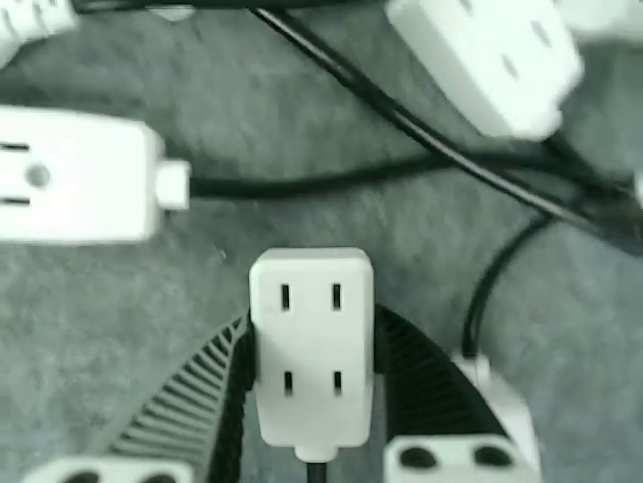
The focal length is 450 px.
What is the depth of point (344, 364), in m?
0.111
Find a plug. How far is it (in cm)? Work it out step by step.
Position in the image: (311, 294)
Edges: (311, 249), (311, 462)
Span in the image = 462 - 249 = 213 px
True span ~ 5.4 cm
Depth = focal length * true span / span in the image = 450 * 5.4 / 213 = 11.4 cm
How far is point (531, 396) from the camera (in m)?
0.149
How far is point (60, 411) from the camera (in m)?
0.126
